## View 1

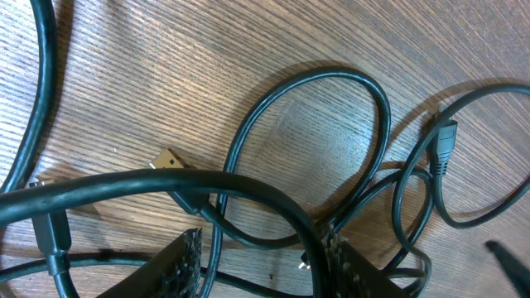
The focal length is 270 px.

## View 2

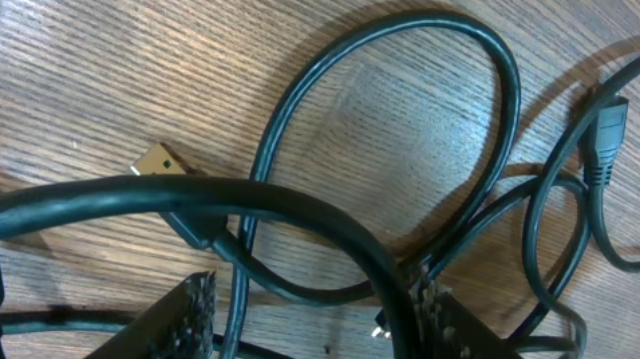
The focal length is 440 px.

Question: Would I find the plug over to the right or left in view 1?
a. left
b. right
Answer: b.

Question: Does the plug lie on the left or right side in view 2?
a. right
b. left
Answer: a.

